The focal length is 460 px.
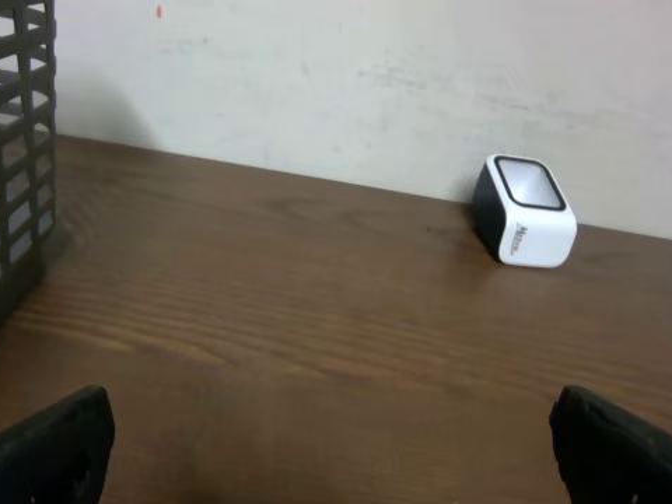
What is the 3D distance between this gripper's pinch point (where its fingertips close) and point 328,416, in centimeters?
21.2

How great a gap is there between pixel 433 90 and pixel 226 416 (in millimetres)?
438

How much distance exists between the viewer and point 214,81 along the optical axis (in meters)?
0.540

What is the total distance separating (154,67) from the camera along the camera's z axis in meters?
0.531

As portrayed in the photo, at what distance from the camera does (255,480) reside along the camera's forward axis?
24.9 cm

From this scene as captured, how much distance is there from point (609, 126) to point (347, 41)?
1.125 feet

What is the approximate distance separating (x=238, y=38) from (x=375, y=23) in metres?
0.156

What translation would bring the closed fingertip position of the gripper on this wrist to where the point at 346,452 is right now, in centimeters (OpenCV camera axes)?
(0.8, 8.8, 17.9)

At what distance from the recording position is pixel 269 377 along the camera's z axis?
0.311 metres

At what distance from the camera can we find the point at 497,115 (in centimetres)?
56.1

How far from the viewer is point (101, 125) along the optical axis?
0.568 m

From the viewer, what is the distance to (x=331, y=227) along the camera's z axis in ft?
1.646

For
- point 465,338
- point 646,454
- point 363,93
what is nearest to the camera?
point 646,454

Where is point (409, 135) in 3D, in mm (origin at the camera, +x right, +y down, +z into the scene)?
(92, -147, 574)

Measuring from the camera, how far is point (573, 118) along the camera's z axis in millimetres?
563

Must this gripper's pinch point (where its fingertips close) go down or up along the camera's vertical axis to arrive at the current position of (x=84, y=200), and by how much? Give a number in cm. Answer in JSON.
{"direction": "up", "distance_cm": 8.6}

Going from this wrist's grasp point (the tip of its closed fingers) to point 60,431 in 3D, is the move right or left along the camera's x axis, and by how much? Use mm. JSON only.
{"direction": "left", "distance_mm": 46}

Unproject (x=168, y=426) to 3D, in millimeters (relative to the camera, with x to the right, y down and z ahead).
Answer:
(-99, 103, 266)

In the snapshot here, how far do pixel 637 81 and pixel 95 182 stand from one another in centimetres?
63.5

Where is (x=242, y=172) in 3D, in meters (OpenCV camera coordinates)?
(-0.119, -0.101, 0.579)

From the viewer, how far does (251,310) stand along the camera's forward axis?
0.366 meters

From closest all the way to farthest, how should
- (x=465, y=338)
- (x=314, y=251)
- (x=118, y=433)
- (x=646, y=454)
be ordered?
(x=646, y=454), (x=118, y=433), (x=465, y=338), (x=314, y=251)

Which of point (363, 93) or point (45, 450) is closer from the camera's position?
point (45, 450)

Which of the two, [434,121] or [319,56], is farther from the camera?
[434,121]

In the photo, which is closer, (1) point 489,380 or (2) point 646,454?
(2) point 646,454

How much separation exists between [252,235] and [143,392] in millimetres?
208

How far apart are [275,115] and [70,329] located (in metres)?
0.352
